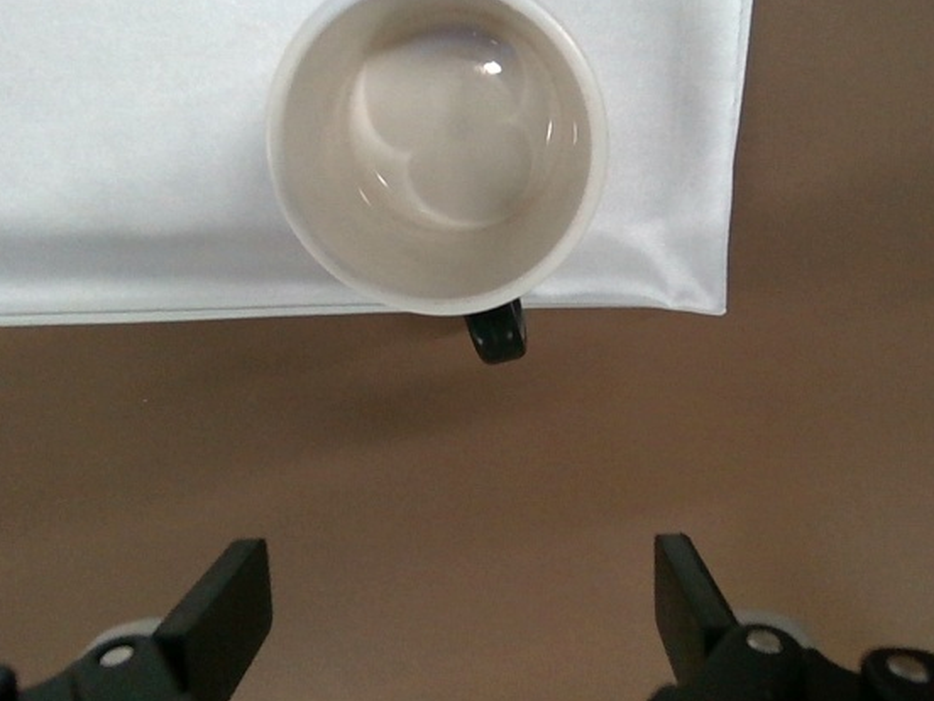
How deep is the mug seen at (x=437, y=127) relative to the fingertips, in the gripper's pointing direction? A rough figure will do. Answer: 4 in along the approach axis.
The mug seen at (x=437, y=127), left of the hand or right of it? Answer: Looks like left.
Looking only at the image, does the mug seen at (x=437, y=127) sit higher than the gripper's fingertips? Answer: Yes.
